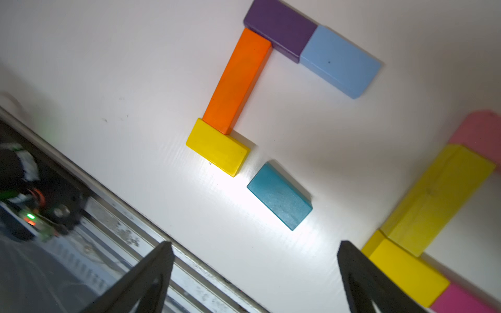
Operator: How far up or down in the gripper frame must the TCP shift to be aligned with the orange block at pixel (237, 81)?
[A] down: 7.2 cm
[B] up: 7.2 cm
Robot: [B] up: 7.2 cm
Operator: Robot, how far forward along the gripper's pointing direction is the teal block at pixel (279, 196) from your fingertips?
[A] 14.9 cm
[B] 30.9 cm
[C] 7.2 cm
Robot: [C] 7.2 cm
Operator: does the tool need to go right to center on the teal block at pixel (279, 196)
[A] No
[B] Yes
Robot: [B] Yes
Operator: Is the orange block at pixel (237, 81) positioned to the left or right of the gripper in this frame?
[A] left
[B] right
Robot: [A] left
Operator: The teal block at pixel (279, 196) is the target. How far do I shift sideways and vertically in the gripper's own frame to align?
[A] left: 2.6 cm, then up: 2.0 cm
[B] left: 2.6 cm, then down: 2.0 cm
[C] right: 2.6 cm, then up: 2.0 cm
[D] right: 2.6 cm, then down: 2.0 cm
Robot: [D] right: 2.6 cm, then down: 2.0 cm
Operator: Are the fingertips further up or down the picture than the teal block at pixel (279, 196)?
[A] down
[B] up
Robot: [A] down
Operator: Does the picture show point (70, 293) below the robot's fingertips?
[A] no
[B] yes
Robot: [B] yes
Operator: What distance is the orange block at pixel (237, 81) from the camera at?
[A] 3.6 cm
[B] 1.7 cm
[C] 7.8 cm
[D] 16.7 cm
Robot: [D] 16.7 cm
